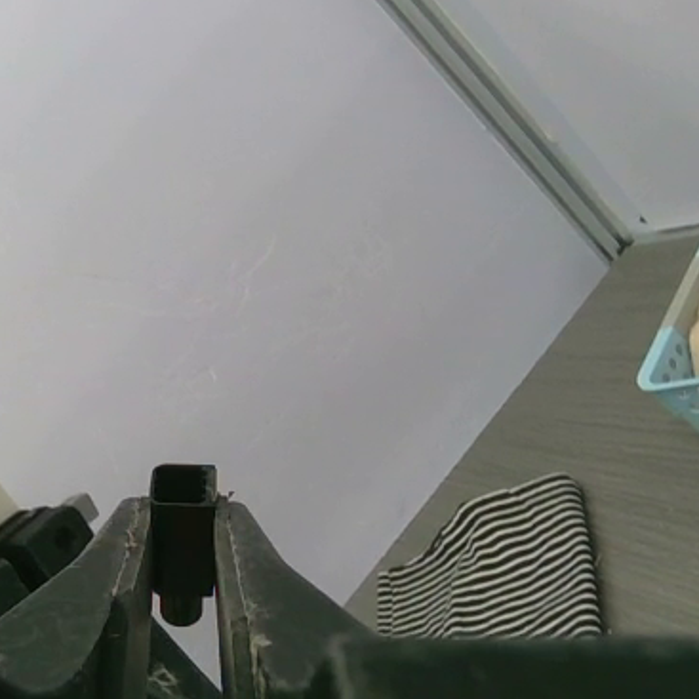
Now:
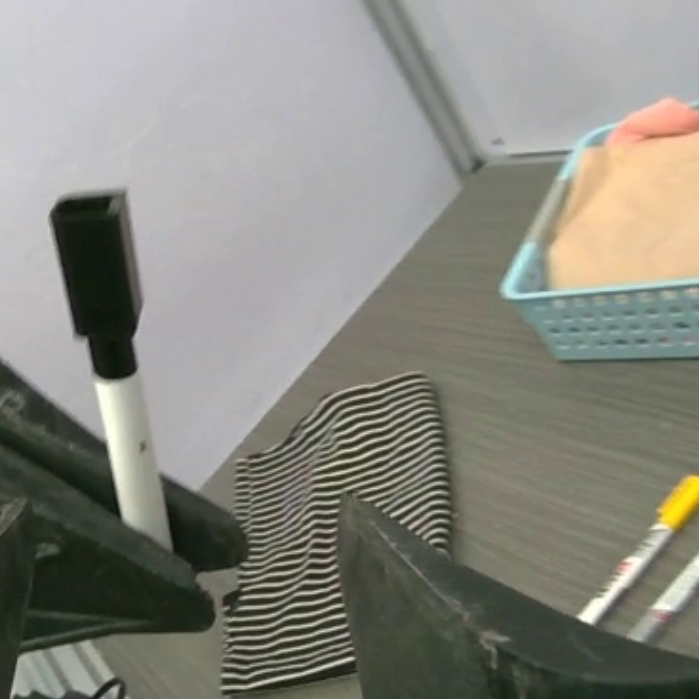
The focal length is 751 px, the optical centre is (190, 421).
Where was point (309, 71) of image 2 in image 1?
[423, 181]
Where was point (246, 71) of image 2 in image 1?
[358, 191]
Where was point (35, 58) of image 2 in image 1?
[155, 210]
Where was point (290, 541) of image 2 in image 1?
hidden
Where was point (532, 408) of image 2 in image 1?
[693, 507]
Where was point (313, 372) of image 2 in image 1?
[455, 477]
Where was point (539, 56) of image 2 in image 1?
[669, 130]
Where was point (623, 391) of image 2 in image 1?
out of view
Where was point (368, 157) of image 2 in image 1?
[497, 253]
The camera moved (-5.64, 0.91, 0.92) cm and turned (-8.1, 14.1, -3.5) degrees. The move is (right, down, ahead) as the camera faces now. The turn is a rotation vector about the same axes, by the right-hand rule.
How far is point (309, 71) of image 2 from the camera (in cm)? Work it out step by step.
In image 1: (423, 181)
Lens distortion: small
With the camera's turn undone = (423, 181) rotated by (8.1, -14.1, 3.5) degrees = (256, 82)
Shift in x = 256 - 309 = -53 px
Pixels from centre = 256 - 190 = 66 px
Depth = (focal length * move right - pixels from centre * move ahead) / shift = (751 * (-5.64) - 66 * 0.92) / (-53) = (-4235.64 - 60.72) / (-53) = -4296.36 / (-53) = 81.1 cm
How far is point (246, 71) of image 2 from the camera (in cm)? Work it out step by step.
In image 1: (358, 191)
Lens distortion: small
With the camera's turn undone = (358, 191) rotated by (8.1, -14.1, 3.5) degrees = (191, 82)
Shift in x = 191 - 246 = -55 px
Pixels from centre = 191 - 190 = 1 px
Depth = (focal length * move right - pixels from centre * move ahead) / shift = (751 * (-5.64) - 1 * 0.92) / (-55) = (-4235.64 - 0.92) / (-55) = -4236.56 / (-55) = 77.0 cm
